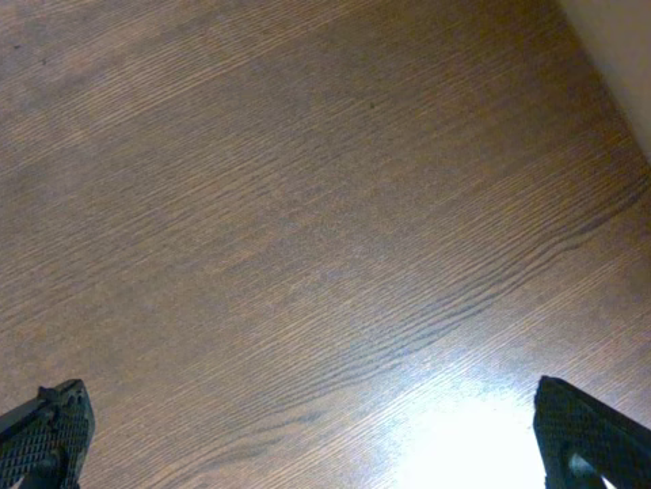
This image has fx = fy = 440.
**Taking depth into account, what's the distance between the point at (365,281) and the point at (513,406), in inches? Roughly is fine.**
It comes to 6 inches.

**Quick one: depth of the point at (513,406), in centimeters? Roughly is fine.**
Its depth is about 37 centimeters.

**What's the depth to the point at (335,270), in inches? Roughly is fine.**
Close to 14 inches.

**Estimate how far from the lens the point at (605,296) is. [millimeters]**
It's about 393 millimeters away.

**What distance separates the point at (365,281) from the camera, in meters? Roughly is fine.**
Approximately 0.36 meters.

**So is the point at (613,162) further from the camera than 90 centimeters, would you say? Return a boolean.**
false

